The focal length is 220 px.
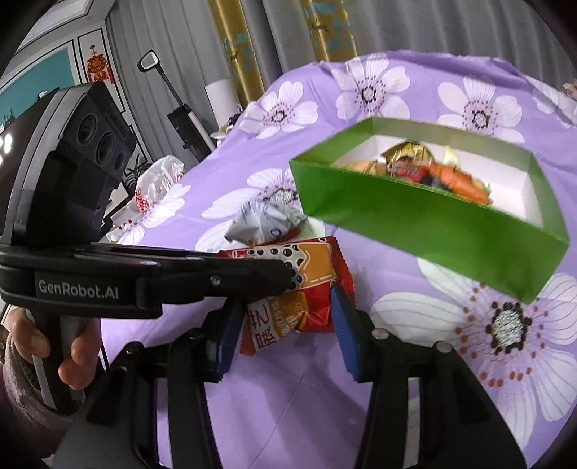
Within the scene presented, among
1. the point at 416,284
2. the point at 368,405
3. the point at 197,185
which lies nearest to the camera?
the point at 368,405

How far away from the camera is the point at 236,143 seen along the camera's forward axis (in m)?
0.56

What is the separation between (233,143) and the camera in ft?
1.85

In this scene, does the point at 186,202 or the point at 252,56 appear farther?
the point at 252,56

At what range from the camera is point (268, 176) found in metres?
0.37

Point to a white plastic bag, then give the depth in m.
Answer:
[158,183], 0.727 m

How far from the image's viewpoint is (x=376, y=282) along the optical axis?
16.8 centimetres

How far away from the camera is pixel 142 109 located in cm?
150.7

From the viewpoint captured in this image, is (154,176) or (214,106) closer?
(154,176)

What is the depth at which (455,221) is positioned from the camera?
0.12 metres

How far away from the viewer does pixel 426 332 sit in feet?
0.40

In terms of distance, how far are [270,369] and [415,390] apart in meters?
0.10

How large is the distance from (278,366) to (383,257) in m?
0.13

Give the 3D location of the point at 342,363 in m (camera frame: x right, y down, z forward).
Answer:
(0.034, 0.083, 0.124)

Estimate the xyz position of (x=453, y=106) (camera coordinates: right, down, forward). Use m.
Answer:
(0.386, -0.305, 0.346)

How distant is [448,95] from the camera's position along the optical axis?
1.119 ft

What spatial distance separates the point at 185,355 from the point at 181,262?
3.5 cm

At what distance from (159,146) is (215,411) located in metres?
2.31
